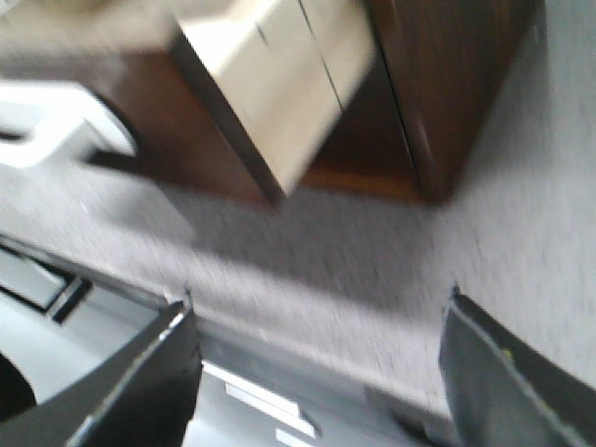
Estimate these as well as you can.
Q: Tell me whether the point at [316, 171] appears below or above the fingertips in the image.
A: above
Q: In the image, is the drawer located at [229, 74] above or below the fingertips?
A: above
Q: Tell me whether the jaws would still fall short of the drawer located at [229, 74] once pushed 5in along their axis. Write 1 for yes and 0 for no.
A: 0
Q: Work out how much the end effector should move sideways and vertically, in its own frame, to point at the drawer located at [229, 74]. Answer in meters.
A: 0.030 left; 0.053 up
